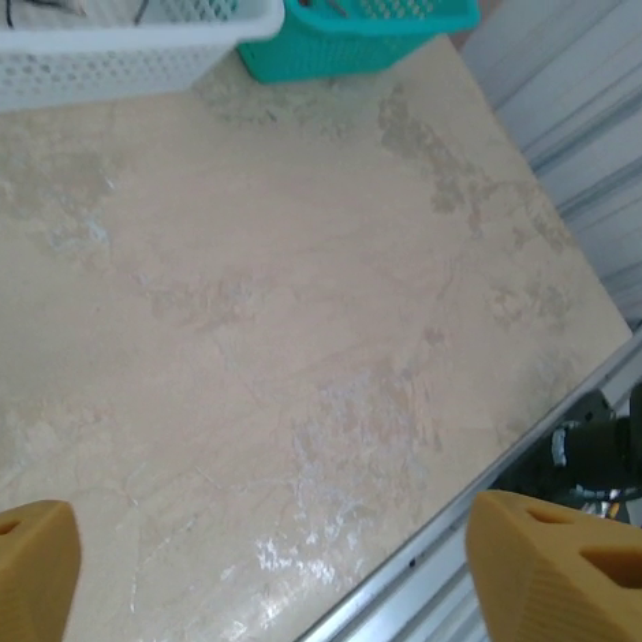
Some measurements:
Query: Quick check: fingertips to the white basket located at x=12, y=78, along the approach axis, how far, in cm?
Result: 29.0cm
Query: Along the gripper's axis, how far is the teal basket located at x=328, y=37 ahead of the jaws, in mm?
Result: 423mm
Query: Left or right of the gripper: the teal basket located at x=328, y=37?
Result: Right
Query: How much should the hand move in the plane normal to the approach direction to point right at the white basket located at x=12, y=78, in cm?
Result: Left by 15.8cm / up by 6.5cm
